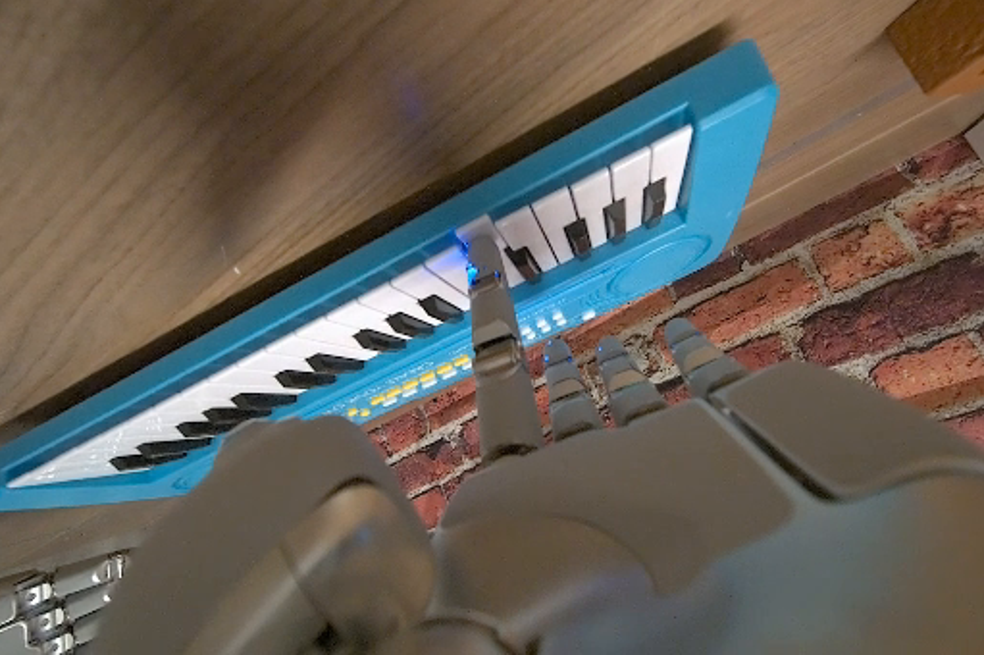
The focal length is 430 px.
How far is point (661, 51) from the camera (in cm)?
16.5
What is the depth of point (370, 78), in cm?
12.7
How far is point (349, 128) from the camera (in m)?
0.140
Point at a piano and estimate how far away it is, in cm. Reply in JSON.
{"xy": [609, 212], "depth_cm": 19.5}
